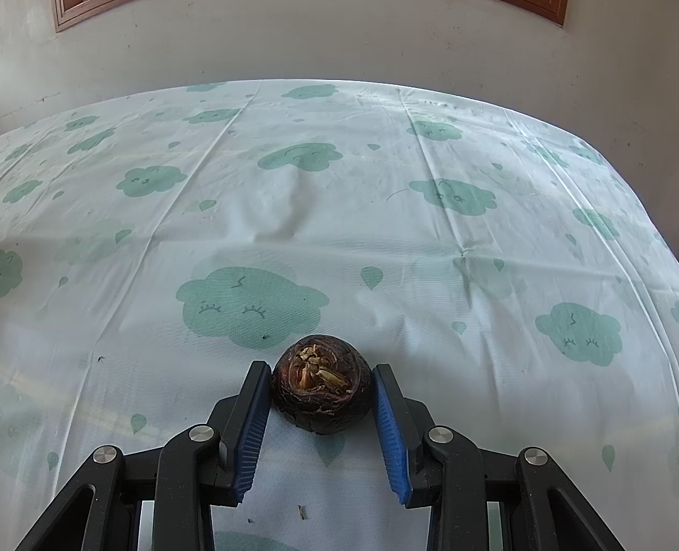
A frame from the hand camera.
Operator: Need depth of the surface at <427, 152> from the camera.
(A) 1.192 meters (B) 0.127 meters (C) 0.565 meters (D) 0.268 meters
Robot: D
Operator: Report the depth value at the surface at <219, 33>.
(A) 0.665 meters (B) 1.108 meters
Robot: A
Operator: Determine whether the surface at <411, 496> or the surface at <85, 122> is closer to the camera.
(A) the surface at <85, 122> (B) the surface at <411, 496>
Robot: B
Operator: i need the depth for the surface at <151, 56>
(A) 0.697 meters (B) 0.460 meters (C) 1.056 meters
Robot: A
